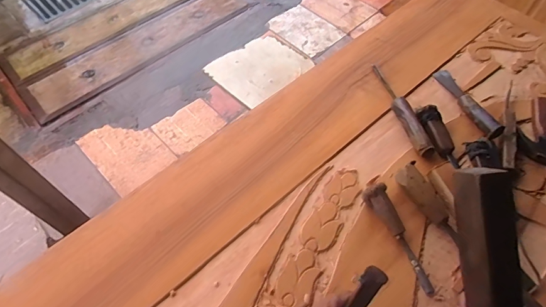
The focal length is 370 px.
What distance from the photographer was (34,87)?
2.04 m

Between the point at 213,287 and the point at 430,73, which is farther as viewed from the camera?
the point at 430,73

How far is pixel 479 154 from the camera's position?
2.092 ft

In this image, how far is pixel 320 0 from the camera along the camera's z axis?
232.4 cm

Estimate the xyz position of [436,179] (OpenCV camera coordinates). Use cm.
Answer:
(27.6, 4.3, 61.2)

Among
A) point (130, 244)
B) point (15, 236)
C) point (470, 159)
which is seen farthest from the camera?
point (15, 236)

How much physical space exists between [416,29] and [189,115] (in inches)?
49.99

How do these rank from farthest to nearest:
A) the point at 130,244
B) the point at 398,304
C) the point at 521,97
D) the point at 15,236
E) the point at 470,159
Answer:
the point at 15,236, the point at 521,97, the point at 470,159, the point at 130,244, the point at 398,304

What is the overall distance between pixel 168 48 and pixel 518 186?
199.4cm

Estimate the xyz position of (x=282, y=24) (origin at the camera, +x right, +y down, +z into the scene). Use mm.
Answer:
(58, -784, 2221)

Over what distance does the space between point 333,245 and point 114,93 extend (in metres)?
1.74

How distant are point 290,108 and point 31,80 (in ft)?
6.55

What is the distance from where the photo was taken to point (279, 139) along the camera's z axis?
69.3 centimetres

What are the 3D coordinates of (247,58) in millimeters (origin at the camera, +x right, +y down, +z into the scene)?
(-59, -219, 844)

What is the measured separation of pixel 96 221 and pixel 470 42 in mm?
860

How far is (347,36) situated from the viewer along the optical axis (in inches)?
85.62

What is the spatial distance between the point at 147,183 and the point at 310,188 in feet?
0.92

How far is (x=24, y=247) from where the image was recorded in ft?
4.94

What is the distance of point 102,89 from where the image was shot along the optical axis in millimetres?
2005

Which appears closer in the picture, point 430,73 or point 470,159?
point 470,159

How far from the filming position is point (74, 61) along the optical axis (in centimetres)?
221.1

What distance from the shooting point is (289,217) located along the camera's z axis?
24.15 inches

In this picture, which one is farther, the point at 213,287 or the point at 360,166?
the point at 360,166
